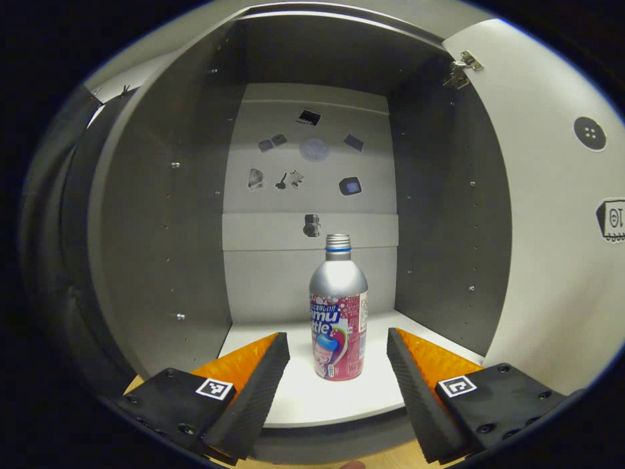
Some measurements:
From the lens, the bottle at pixel (337, 315) is about 0.197 m away.
From the lens, the cabinet at pixel (175, 195) is about 0.199 m away.
From the lens, pixel (344, 351) is about 0.199 m away.
From the lens, pixel (338, 298) is about 0.198 m away.
From the lens, the white shelf at pixel (336, 395) is about 0.176 m away.
From the lens, pixel (229, 333) is about 0.356 m away.
Between pixel (344, 373) and pixel (300, 363), the one closer to the camera is pixel (344, 373).
Comparing pixel (511, 273) and pixel (424, 196), the smaller distance from the camera belongs to pixel (511, 273).
